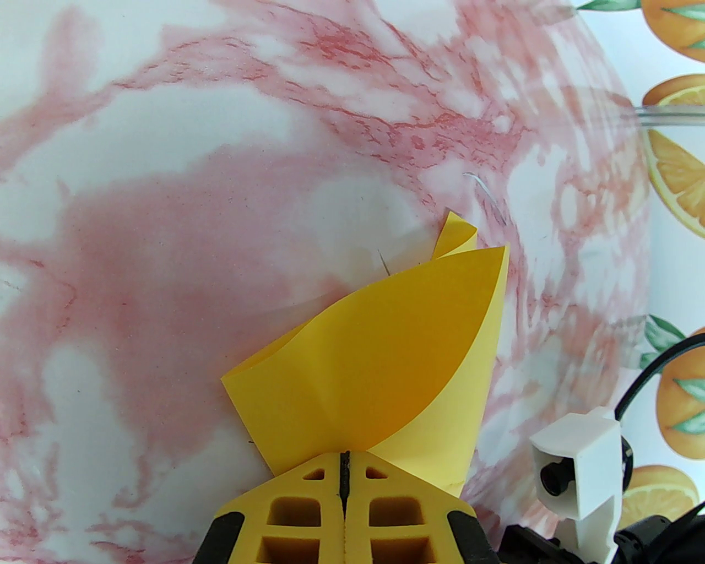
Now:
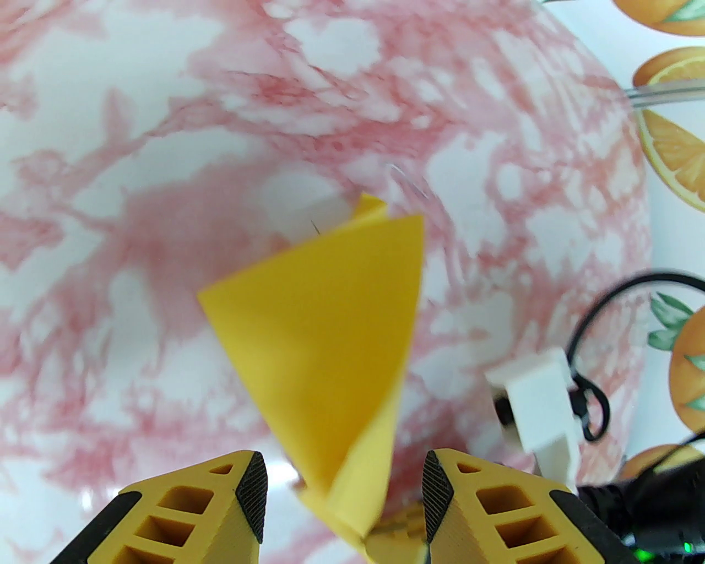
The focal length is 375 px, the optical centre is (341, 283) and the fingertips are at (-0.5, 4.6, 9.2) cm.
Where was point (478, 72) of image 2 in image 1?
[544, 74]
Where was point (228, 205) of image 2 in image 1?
[255, 223]
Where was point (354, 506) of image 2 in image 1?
out of view
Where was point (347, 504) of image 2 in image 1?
out of view
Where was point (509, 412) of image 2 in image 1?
[569, 480]
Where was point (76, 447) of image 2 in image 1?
out of view
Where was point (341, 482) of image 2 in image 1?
out of view
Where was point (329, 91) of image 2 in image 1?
[407, 60]
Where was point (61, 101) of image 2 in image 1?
out of view
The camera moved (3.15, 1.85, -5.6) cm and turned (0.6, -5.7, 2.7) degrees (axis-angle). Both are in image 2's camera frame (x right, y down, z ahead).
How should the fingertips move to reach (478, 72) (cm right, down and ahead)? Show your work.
In image 1: (544, 74)
Lens distortion: too large to triangulate
Estimated depth ≈ 20.2 cm
Right of the camera ≈ 9.0 cm
Down from the camera ≈ -13.9 cm
From the fingertips = (right, down, depth) - fingertips = (9.0, -13.9, 20.2) - (-0.5, 4.6, 9.2) = (9.5, -18.5, 11.0) cm
Between the fingers? no
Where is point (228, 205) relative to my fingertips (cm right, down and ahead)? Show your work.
In image 1: (255, 223)
Lens distortion: too large to triangulate
Estimated depth ≈ 13.3 cm
Right of the camera ≈ -4.2 cm
Down from the camera ≈ -2.9 cm
From the fingertips = (right, down, depth) - fingertips = (-4.2, -2.9, 13.3) - (-0.5, 4.6, 9.2) = (-3.7, -7.5, 4.1) cm
Between the fingers? no
